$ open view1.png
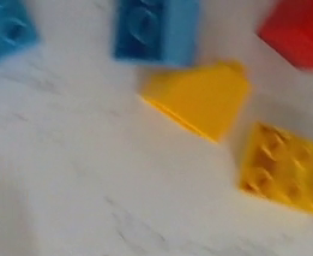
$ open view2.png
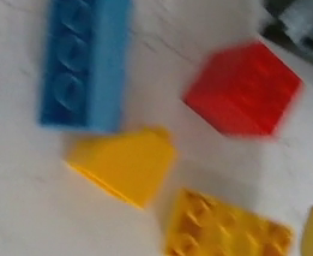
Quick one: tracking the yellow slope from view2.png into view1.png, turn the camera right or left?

right

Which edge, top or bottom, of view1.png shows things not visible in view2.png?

bottom

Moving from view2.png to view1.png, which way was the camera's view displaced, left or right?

left

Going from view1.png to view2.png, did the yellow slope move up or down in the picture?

down

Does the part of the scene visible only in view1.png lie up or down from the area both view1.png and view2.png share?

down

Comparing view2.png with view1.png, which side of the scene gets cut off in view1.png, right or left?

right

